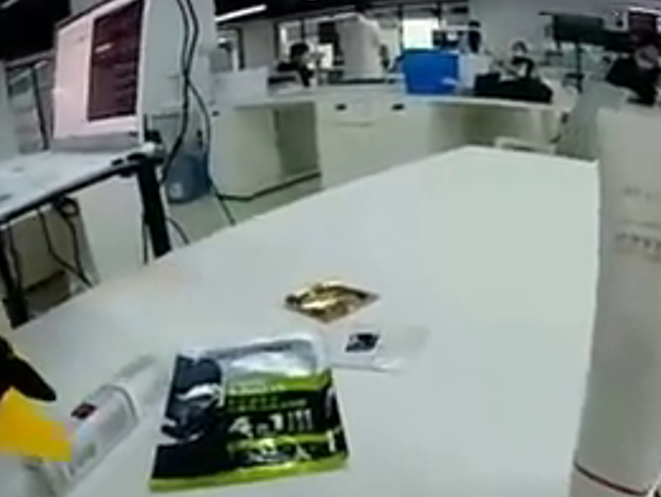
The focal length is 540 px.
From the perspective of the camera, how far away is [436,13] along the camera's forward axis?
5.834 metres

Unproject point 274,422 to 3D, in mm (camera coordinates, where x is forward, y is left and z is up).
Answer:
(319, 36, -107)

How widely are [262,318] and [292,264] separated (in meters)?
0.126

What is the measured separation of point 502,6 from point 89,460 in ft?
21.812

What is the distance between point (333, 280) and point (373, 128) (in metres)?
2.494

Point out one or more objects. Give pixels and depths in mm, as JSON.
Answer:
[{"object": "tall white tube", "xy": [649, 313], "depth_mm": 174}]

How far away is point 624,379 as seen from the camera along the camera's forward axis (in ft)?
0.610

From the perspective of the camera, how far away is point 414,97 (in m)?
2.755

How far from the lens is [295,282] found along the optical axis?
537 millimetres

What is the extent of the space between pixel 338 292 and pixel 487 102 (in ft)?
7.556

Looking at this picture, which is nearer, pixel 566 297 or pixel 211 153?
pixel 566 297

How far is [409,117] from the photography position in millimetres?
2746

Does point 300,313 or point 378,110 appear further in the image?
point 378,110

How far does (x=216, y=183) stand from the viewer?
3859 mm

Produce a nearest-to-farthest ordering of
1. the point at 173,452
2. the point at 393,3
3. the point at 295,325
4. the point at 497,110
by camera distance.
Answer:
the point at 173,452
the point at 295,325
the point at 497,110
the point at 393,3

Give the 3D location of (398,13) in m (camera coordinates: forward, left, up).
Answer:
(5.776, -0.721, 2.761)

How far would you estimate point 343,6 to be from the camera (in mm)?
5793

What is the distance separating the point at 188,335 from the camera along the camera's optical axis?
1.490 feet
